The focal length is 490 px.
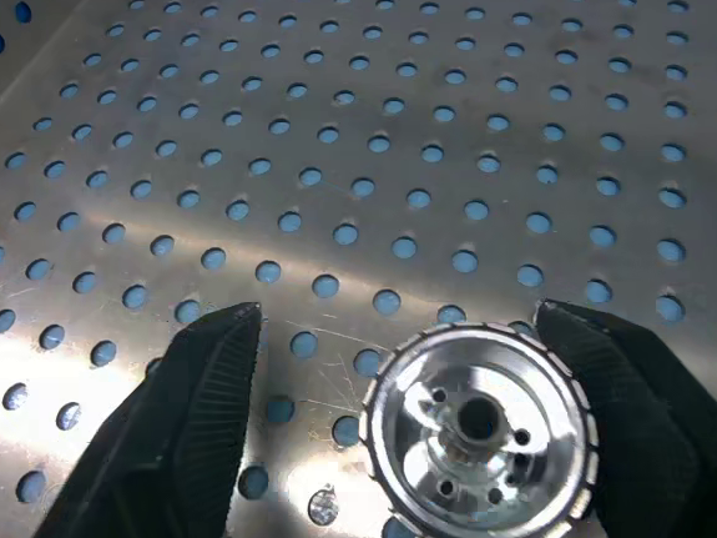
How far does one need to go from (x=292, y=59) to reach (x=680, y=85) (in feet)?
0.393

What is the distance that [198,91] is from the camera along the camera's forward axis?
157 mm

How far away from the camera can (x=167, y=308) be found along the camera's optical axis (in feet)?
0.398

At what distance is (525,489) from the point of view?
3.13 inches

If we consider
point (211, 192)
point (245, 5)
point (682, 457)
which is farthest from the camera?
point (245, 5)

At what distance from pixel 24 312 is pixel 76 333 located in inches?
0.65

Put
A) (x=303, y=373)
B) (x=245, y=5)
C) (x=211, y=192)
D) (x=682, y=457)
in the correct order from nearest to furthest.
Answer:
(x=682, y=457) → (x=303, y=373) → (x=211, y=192) → (x=245, y=5)

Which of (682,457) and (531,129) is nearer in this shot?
(682,457)

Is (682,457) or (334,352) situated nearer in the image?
(682,457)

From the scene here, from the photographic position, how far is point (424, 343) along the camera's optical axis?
92 mm

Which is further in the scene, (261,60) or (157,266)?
(261,60)

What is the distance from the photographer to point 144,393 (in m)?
0.068

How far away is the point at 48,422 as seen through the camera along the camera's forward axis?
0.109 metres

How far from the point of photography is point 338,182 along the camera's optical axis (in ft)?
0.450

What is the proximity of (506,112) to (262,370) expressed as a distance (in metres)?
0.101

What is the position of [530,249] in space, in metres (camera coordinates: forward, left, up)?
(0.125, -0.043, 0.005)

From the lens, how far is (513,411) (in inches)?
3.35

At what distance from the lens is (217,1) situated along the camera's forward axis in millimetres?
178

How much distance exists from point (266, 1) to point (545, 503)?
0.583 feet

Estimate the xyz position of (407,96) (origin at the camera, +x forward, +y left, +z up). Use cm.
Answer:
(15.1, -1.5, 5.3)

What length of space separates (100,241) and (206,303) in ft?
0.123

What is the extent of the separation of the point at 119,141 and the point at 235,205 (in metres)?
0.046

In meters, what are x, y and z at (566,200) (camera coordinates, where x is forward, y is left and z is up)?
(0.131, -0.055, 0.018)
